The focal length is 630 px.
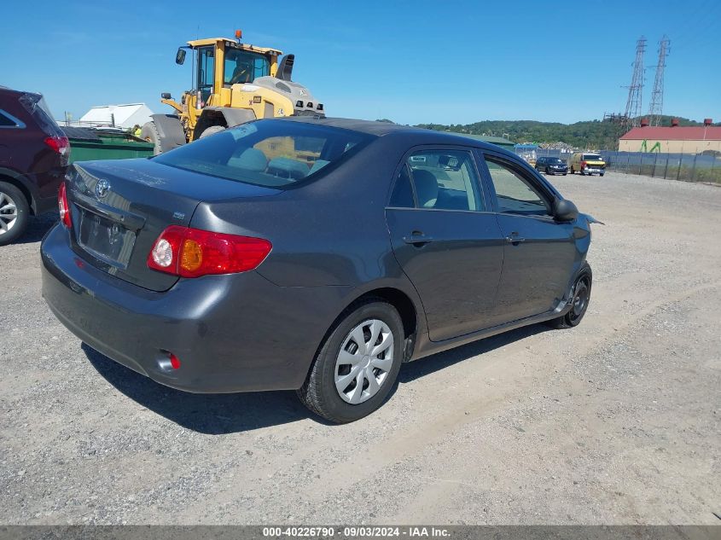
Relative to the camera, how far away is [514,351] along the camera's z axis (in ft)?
17.4

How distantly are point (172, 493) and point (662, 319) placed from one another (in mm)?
5585

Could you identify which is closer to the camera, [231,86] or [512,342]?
[512,342]

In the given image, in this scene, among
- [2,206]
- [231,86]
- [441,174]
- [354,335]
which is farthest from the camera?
[231,86]

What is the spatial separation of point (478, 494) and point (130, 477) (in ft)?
5.61

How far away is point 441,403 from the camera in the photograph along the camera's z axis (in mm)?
4168

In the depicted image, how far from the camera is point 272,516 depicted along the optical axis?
285cm

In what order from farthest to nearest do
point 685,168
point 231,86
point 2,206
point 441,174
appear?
point 685,168, point 231,86, point 2,206, point 441,174

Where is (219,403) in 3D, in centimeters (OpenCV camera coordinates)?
(-86, 81, 387)

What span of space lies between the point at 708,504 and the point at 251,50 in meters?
15.1

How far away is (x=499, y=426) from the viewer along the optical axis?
394 cm

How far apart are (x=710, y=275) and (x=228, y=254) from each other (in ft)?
28.4

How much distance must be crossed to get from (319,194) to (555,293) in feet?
9.48

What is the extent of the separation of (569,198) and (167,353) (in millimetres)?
21142

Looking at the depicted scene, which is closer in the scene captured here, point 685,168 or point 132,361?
point 132,361

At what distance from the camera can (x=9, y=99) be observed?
289 inches

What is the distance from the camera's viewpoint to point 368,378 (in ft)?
12.2

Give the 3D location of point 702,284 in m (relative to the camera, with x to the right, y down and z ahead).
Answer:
(4.69, 0.20, 8.67)

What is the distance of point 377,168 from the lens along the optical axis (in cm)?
375

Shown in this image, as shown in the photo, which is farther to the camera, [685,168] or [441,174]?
[685,168]

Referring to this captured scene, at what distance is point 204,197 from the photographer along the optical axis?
308cm

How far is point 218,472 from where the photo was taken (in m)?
3.15

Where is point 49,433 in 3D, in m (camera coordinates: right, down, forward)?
(-1.65, 0.87, 3.35)
